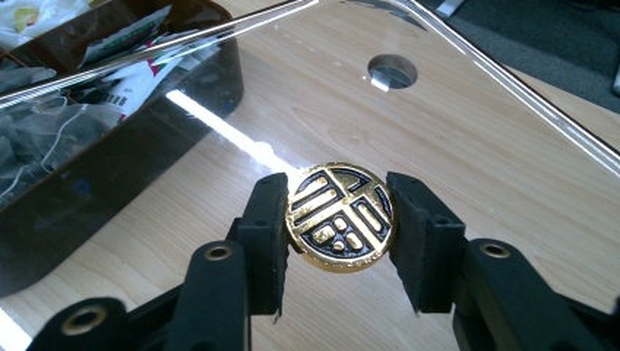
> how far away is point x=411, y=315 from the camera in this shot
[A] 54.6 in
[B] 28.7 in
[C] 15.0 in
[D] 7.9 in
D
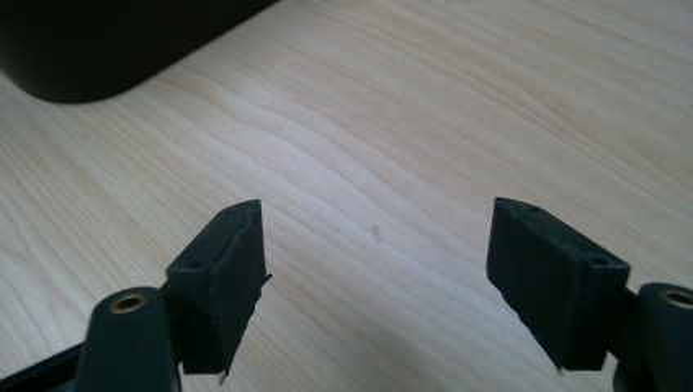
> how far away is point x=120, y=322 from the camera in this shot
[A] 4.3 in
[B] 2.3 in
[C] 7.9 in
B
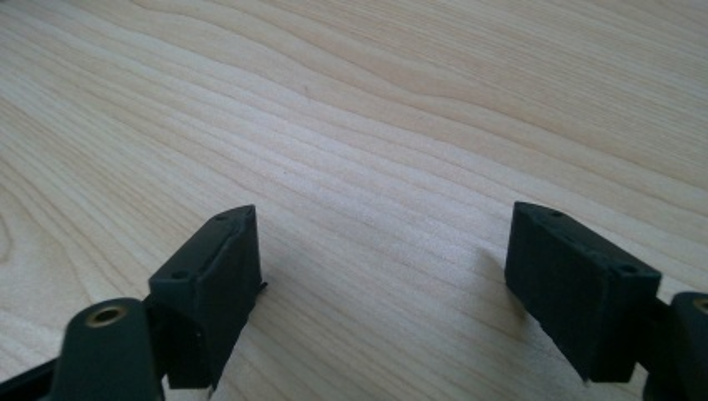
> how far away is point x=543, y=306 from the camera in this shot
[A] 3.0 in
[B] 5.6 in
A
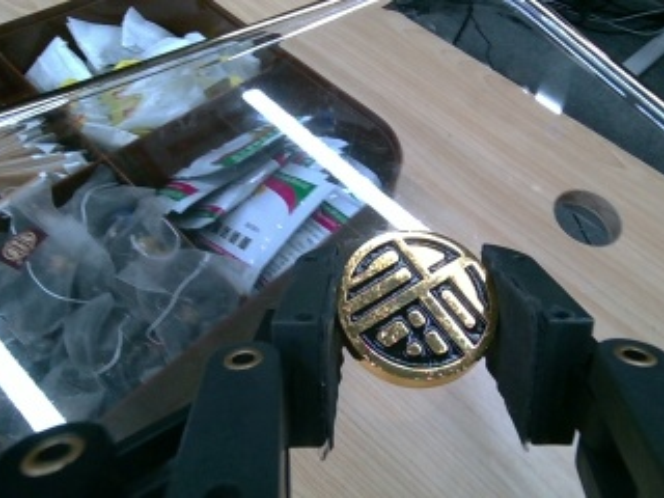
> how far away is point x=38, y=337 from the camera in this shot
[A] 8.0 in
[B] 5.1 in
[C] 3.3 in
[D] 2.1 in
A
